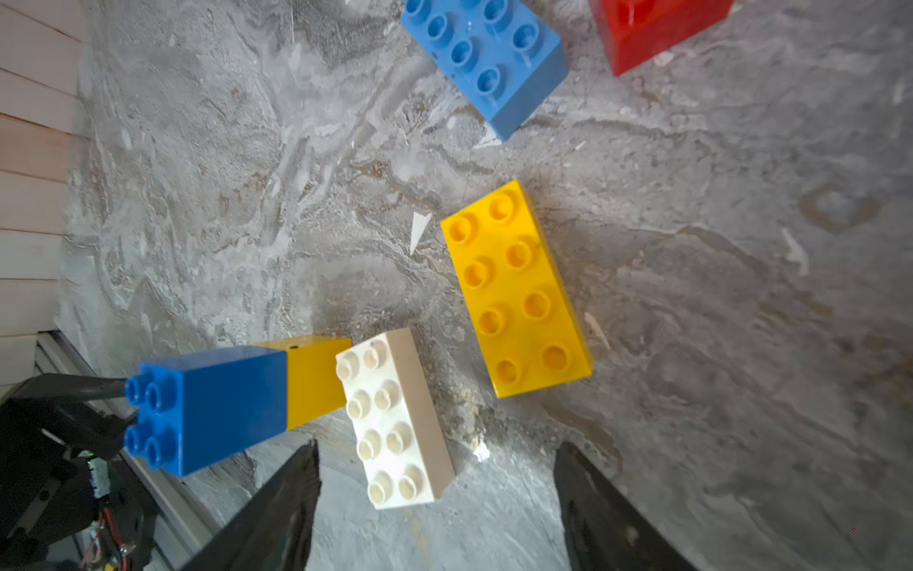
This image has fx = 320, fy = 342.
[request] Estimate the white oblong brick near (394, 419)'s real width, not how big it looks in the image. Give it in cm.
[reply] 3.6
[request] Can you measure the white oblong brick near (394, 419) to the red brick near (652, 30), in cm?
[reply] 15.1
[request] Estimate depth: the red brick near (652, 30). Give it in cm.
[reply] 9.5
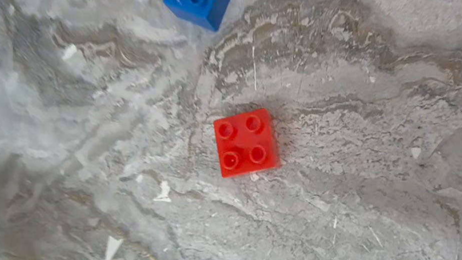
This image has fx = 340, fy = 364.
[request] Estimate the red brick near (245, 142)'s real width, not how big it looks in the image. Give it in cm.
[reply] 3.4
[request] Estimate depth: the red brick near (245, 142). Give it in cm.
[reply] 19.2
